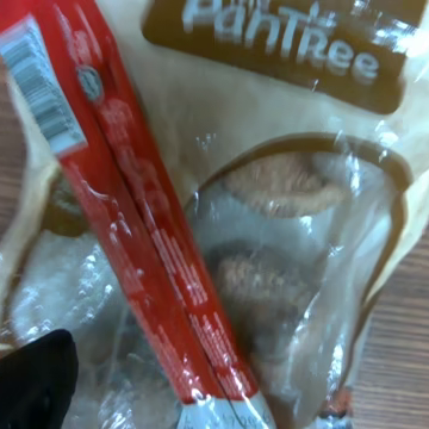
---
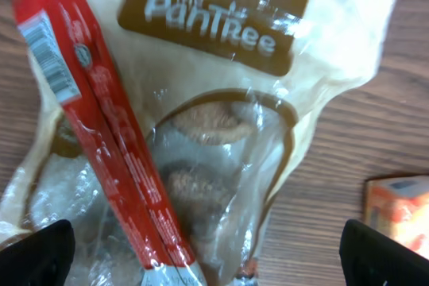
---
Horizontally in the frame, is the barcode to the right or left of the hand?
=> left
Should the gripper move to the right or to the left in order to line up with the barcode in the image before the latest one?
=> left
